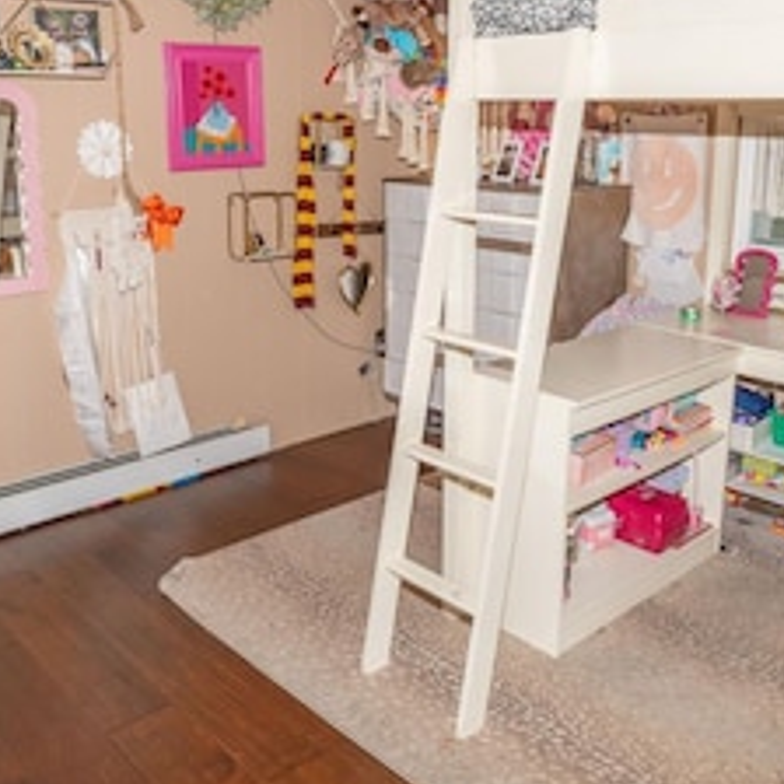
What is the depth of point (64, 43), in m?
3.346
